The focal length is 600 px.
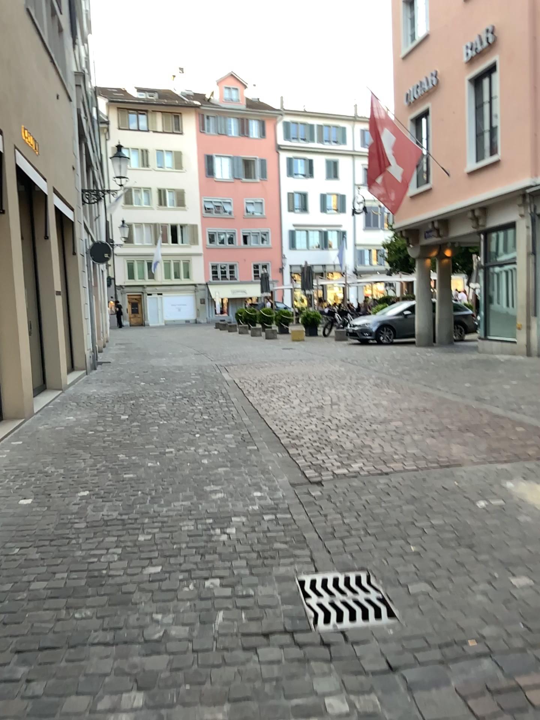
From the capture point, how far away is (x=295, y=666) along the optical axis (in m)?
2.21

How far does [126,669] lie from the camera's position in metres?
2.19

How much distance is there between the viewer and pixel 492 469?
14.8 feet

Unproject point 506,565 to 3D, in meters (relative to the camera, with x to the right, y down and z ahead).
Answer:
(1.17, 1.05, 2.96)

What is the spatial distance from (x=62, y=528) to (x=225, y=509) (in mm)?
1023

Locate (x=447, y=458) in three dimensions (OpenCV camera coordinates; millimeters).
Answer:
(1442, 860, 4848)

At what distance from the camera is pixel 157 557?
3213mm

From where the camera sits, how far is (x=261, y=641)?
93.7 inches

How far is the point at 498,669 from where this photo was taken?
7.04 ft

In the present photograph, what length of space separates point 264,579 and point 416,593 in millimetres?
727

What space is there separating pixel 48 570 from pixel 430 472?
2.80 m

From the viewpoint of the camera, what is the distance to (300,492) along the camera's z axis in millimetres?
4293

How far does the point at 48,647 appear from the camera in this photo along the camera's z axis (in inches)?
92.3

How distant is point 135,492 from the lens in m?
4.33

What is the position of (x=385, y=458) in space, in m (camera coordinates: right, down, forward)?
(0.96, 0.88, 4.95)

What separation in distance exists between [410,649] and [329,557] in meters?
0.93
